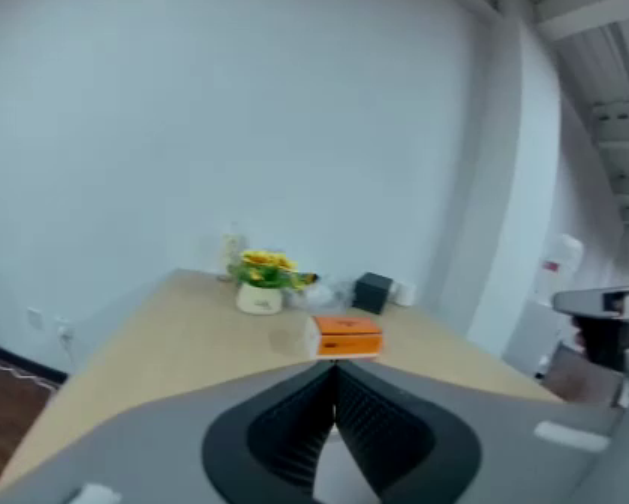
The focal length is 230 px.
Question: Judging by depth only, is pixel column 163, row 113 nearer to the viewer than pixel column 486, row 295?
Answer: yes

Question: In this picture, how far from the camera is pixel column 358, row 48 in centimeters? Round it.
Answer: 75 centimetres

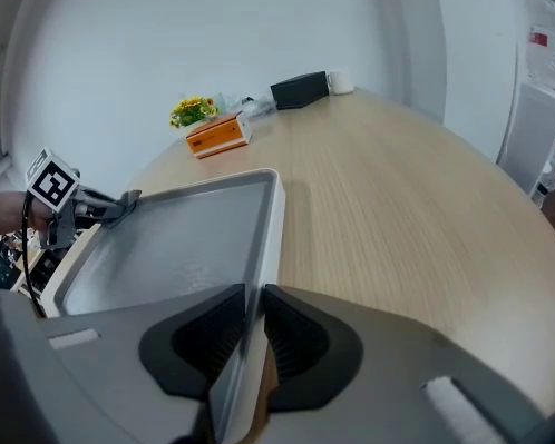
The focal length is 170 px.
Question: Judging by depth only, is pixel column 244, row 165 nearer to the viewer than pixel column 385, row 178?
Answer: no

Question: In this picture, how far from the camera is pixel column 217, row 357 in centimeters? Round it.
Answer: 8 centimetres

